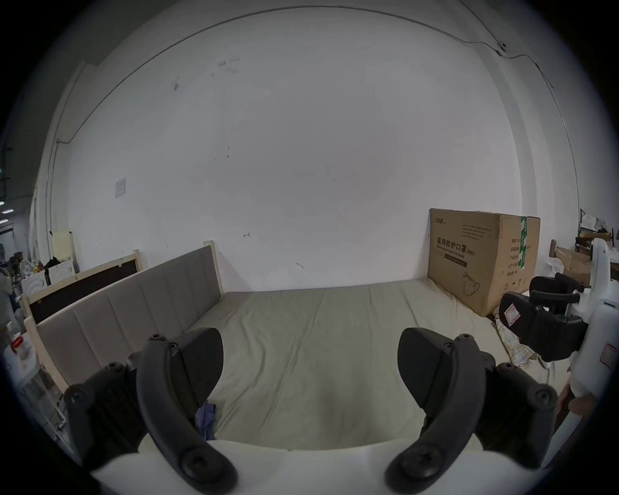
For my depth test, please say which of the point at 323,397 and the point at 396,261 is the farther object.
=> The point at 396,261.
closest to cam between the point at 462,257 and the point at 275,126?
=> The point at 462,257.
In this image, which is closer: the point at 262,226 or the point at 236,317?
=> The point at 236,317.
does the point at 228,304 exceed 60 cm in distance from the camera
=> Yes.
